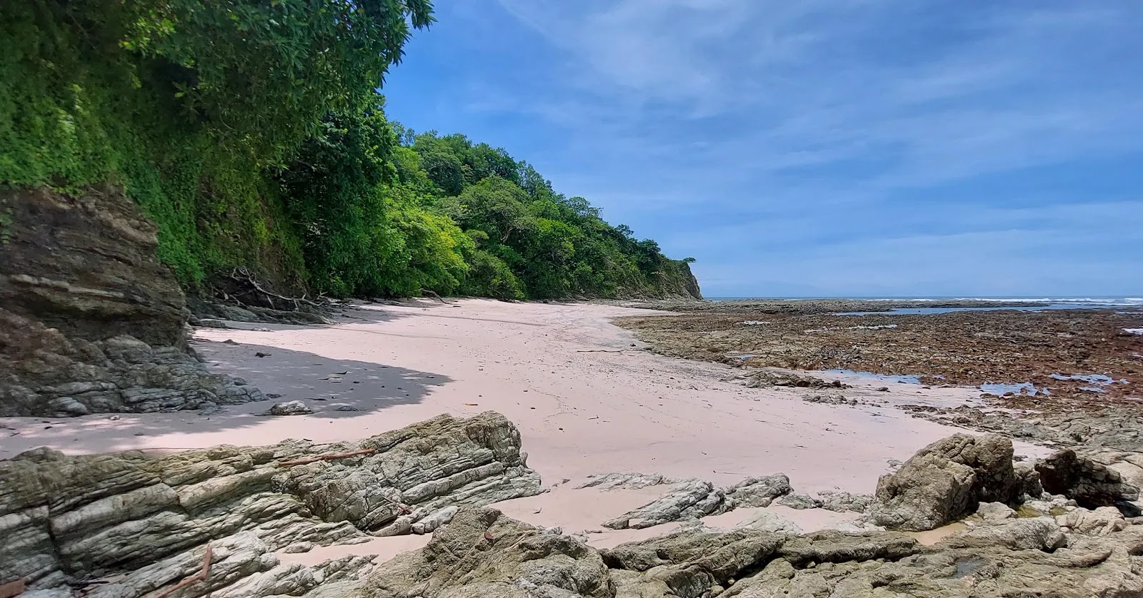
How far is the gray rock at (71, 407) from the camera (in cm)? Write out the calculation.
Edge pixels: (48, 404), (88, 408)
True size ≈ 33.2 cm
Apparent size = √((88 - 48)² + (408 - 404)²) = 40 px
Focal length ≈ 520 px
Depth = focal length × true size / apparent size = 520 × 33.2 / 40 = 431.6 cm
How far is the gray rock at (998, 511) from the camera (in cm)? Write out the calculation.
Edge pixels: (975, 512), (1016, 512)
True size ≈ 32.7 cm
Apparent size = 1016 - 975 = 41 px
Depth = focal length × true size / apparent size = 520 × 32.7 / 41 = 414.7 cm
